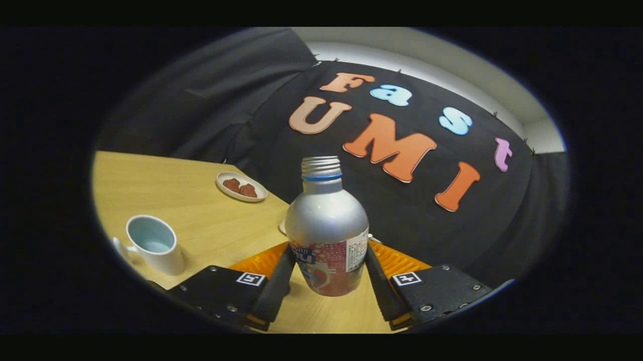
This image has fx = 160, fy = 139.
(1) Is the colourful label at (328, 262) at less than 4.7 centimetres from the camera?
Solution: no
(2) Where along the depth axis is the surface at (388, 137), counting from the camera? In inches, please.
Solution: about 26.5 inches
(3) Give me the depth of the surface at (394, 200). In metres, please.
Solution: about 0.677 metres
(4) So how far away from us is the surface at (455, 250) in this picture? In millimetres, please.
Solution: about 577 millimetres
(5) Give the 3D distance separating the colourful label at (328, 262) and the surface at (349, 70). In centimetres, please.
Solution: about 106.3 centimetres
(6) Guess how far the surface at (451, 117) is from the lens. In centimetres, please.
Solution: about 58.0 centimetres
